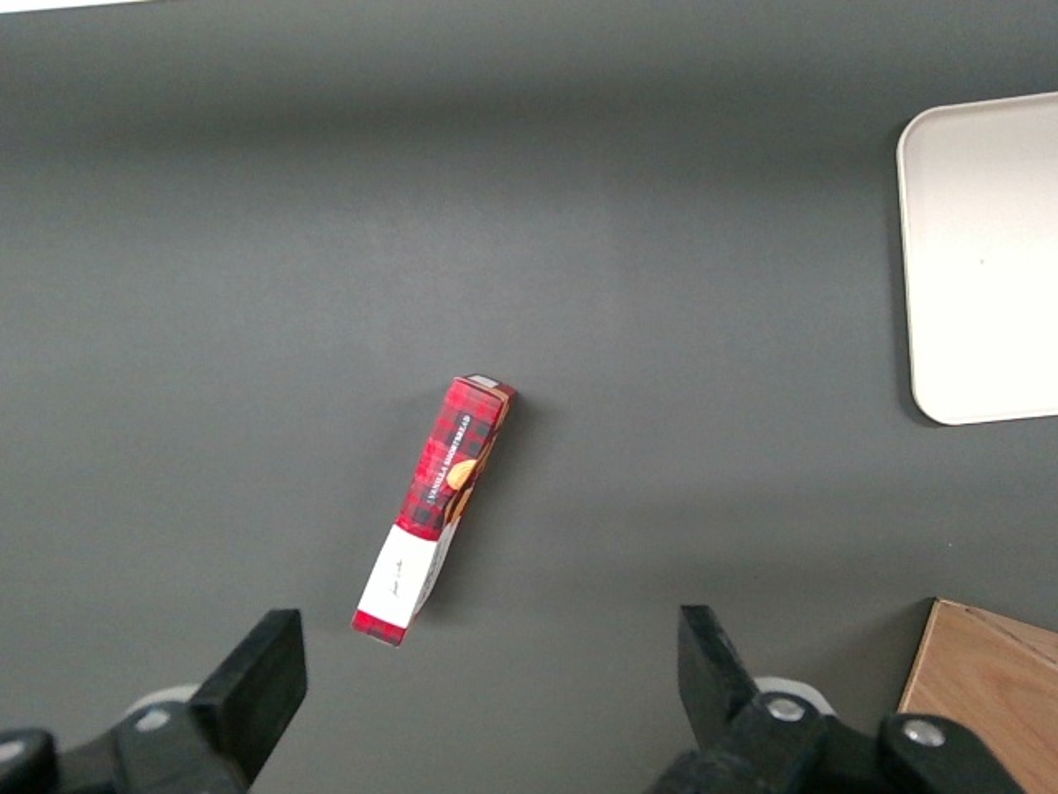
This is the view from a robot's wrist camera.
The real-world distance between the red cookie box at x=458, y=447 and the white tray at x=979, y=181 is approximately 484 millimeters.
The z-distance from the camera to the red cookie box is 476 millimeters.
